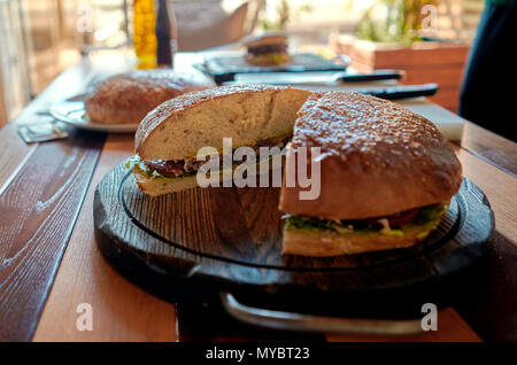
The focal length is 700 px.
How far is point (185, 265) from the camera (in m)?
0.591
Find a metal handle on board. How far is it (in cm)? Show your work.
Location: (315, 321)
Edge pixels: (223, 305), (421, 331)
Size in pixels = sqrt((421 - 223)^2 + (331 - 305)^2) = 200 px
Physical size: about 15.2 cm
Depth = focal length * physical size / size in pixels = 700 * 15.2 / 200 = 53.2 cm
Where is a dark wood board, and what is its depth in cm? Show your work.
Location: (253, 242)
Edge pixels: (98, 235), (480, 253)
Size in pixels = sqrt((480 - 98)^2 + (253 - 235)^2) = 382 px
Physical size: about 34.3 cm
Depth = focal length * physical size / size in pixels = 700 * 34.3 / 382 = 62.9 cm
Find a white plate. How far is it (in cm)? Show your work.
Location: (83, 119)
Edge pixels: (51, 108), (134, 131)
Size in pixels = sqrt((134 - 51)^2 + (131 - 108)^2) = 86 px
Physical size: about 12.9 cm
Depth = focal length * physical size / size in pixels = 700 * 12.9 / 86 = 105.0 cm
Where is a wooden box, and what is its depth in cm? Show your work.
Location: (411, 63)
Edge pixels: (330, 41), (462, 76)
Size in pixels = sqrt((462 - 330)^2 + (76 - 41)^2) = 137 px
Physical size: about 38.0 cm
Depth = focal length * physical size / size in pixels = 700 * 38.0 / 137 = 194.2 cm
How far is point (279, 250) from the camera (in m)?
0.622
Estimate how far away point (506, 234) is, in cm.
68.4
